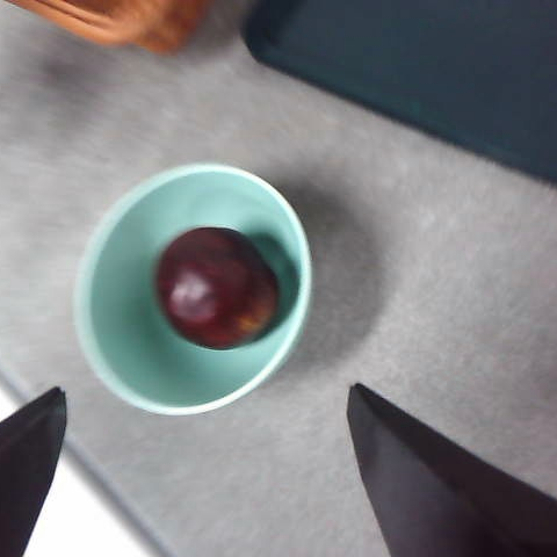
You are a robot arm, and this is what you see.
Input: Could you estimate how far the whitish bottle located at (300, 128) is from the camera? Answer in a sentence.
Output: I can't find the whitish bottle in this picture.
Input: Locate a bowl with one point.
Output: (115, 338)
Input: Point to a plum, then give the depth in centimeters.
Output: (217, 288), 23.0 cm
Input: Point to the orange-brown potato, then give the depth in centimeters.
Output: I'd need a view that shows the orange-brown potato, and this one doesn't.
